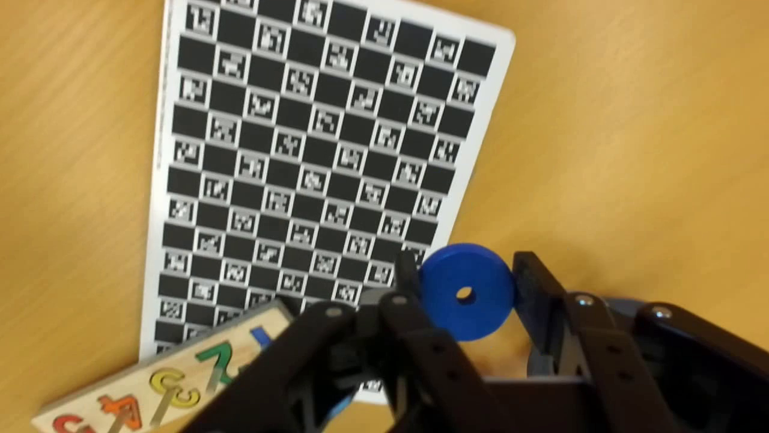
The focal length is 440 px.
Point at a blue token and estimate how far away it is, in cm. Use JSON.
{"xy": [465, 306], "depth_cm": 16.6}
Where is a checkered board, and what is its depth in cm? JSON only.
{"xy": [324, 150], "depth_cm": 28.4}
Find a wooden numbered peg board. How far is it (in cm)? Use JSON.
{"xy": [180, 385], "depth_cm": 32.7}
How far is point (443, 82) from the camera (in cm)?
27.3
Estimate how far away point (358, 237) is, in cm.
30.8
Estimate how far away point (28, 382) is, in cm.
33.1
